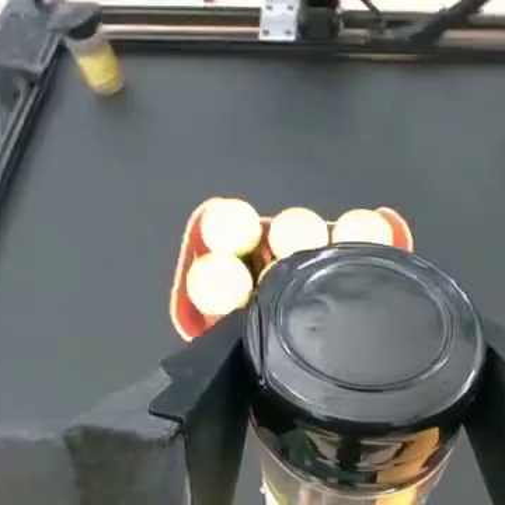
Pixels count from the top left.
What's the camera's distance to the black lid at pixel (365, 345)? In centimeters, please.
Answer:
8.2 cm.
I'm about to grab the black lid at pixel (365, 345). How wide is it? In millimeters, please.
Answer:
44 mm.
